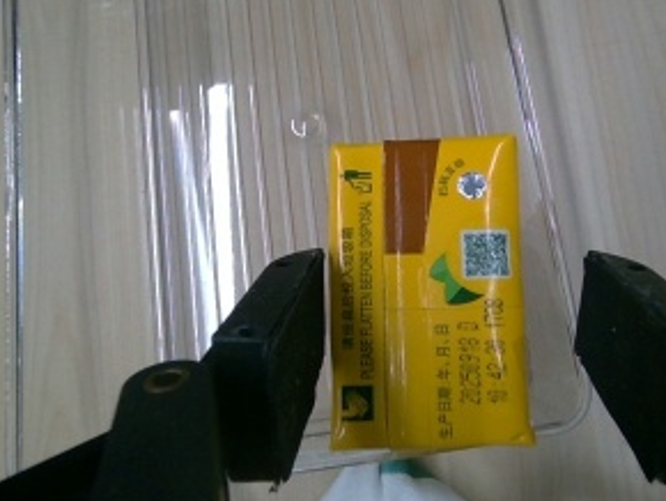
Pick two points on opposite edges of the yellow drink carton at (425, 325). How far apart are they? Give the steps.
Actual size: about 6.1 cm
Edge pixels: (415, 141), (433, 451)
Size in the image = sqrt((433 - 415)^2 + (451 - 141)^2) = 311 px
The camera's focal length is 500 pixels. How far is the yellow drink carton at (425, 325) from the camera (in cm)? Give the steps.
Depth = focal length * actual size / size in the image = 500 * 6.1 / 311 = 9.8 cm
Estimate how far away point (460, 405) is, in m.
0.095
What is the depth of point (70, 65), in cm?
23.4
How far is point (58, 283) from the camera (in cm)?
21.8
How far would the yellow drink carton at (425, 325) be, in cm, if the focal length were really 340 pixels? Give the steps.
Depth = focal length * actual size / size in the image = 340 * 6.1 / 311 = 6.7 cm
